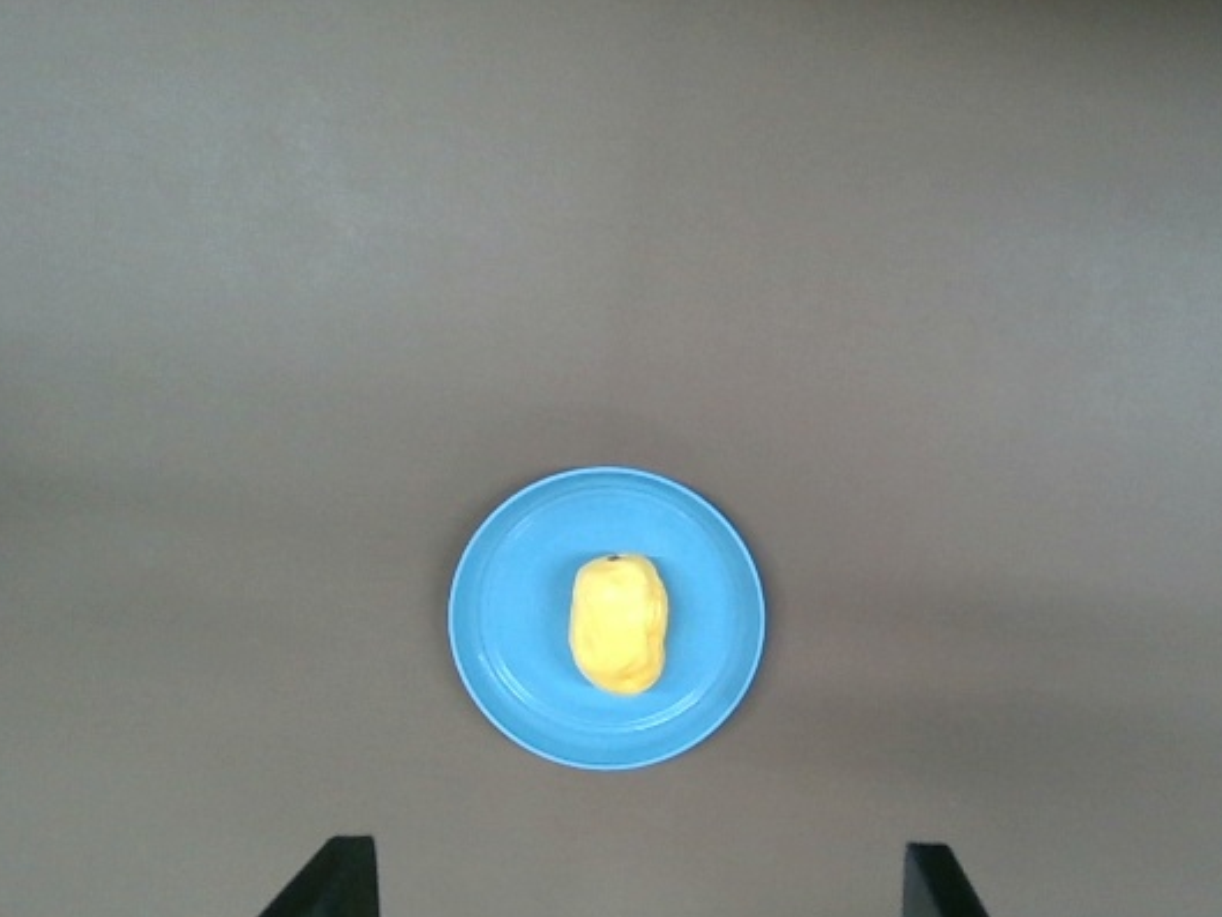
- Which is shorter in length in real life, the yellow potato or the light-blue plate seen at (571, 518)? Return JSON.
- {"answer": "yellow potato"}
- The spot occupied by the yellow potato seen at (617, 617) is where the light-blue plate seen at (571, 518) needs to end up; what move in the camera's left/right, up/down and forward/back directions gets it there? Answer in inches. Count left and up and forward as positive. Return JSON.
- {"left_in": -1.3, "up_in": -2.4, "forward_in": -1.3}
